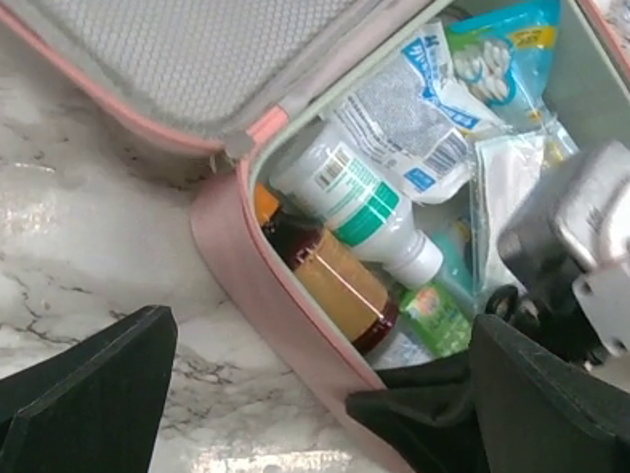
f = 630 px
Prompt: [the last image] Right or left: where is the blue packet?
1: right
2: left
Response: 1

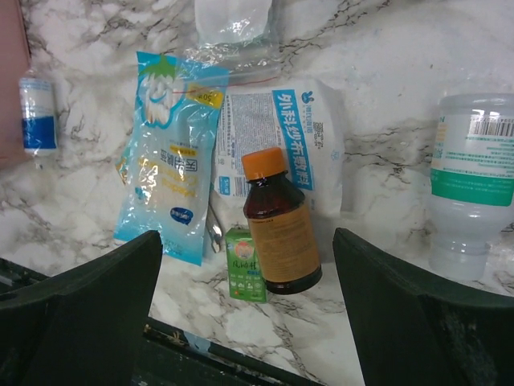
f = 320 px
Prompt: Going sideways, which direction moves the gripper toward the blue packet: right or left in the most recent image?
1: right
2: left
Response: 2

